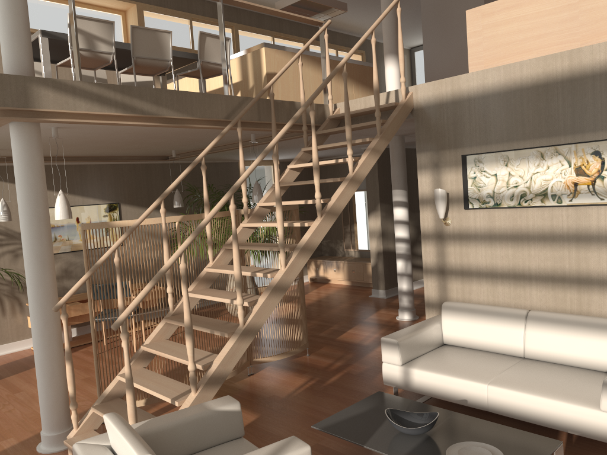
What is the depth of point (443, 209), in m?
4.771
